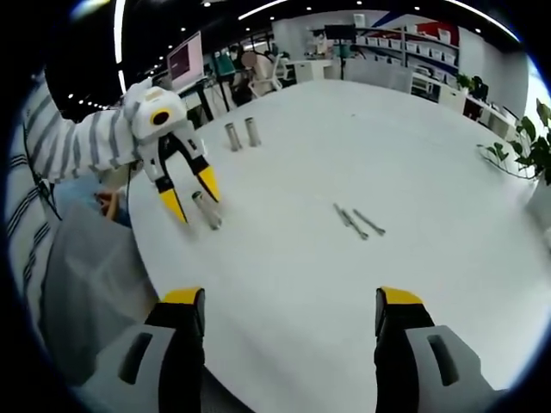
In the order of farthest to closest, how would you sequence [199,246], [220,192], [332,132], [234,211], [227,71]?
[227,71]
[332,132]
[220,192]
[234,211]
[199,246]

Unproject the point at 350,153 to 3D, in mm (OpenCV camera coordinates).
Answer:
(124, -106, 315)

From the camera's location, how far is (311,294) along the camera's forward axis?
0.553 feet

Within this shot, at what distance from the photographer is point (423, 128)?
0.367 meters

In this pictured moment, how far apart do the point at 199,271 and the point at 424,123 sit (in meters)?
0.666

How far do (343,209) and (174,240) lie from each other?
0.831 ft

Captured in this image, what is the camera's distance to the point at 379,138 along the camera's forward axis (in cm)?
34.1

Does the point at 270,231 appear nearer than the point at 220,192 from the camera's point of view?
Yes

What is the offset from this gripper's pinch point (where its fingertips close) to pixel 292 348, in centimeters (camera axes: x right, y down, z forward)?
(0.3, 6.8, 0.8)

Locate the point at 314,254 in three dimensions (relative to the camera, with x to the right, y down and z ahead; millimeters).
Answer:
(33, 49, 198)

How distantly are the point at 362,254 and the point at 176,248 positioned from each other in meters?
0.250

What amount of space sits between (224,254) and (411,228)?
243 mm

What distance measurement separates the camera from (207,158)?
0.393 m

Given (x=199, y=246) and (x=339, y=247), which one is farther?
(x=199, y=246)

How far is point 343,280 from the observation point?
0.172m

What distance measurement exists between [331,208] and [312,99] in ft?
1.779

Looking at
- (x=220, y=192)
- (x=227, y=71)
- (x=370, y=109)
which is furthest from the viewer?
(x=227, y=71)

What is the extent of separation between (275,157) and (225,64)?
5.921 feet

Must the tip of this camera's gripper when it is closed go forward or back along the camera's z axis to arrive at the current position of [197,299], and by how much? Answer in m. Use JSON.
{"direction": "back", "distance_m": 0.040}

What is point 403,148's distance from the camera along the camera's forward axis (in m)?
0.309

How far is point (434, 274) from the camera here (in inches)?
5.82

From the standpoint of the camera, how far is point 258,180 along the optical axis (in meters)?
0.302

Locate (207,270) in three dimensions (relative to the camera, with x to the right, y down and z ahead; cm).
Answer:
(-9.6, 7.5, 20.3)

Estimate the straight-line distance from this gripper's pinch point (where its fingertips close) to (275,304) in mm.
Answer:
55

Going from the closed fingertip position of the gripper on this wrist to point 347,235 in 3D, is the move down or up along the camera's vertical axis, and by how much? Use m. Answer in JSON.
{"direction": "up", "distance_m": 0.032}

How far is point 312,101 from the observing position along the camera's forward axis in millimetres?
561

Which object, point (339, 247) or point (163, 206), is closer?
point (339, 247)
